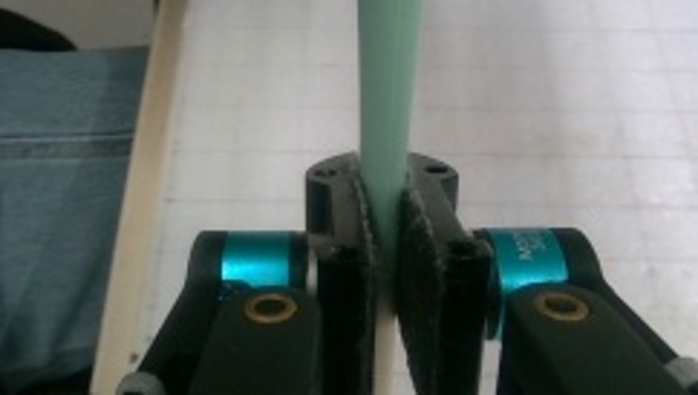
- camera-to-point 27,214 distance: 31 cm
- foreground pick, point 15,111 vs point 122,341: point 122,341
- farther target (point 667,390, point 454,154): point 454,154
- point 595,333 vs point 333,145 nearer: point 595,333
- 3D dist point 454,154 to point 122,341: 13 cm
